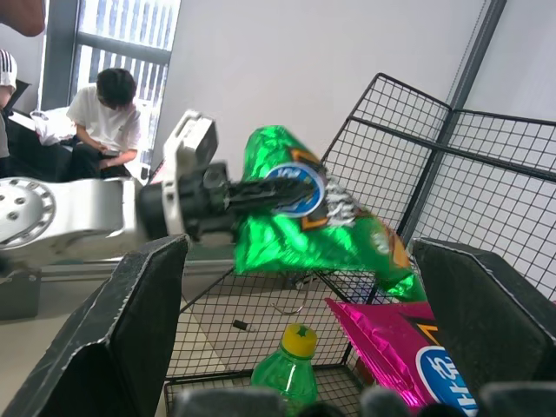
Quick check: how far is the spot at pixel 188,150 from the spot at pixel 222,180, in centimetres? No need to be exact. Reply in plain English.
Around 4cm, point to point.
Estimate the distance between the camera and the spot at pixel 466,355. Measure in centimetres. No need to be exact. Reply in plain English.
8cm, roughly.
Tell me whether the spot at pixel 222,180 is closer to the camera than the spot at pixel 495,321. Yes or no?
no
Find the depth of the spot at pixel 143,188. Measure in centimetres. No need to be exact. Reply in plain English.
The depth is 26cm.
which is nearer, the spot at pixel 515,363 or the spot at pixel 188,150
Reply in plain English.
The nearer one is the spot at pixel 515,363.
